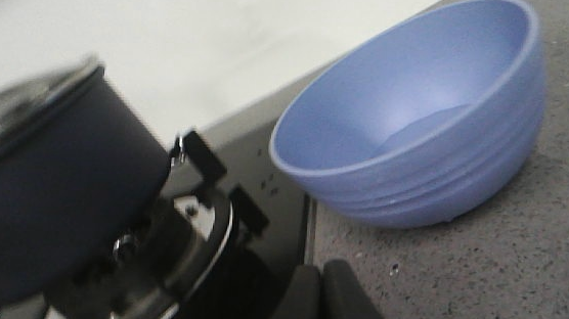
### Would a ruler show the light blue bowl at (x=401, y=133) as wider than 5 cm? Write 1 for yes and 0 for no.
1

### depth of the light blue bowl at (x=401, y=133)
333 mm

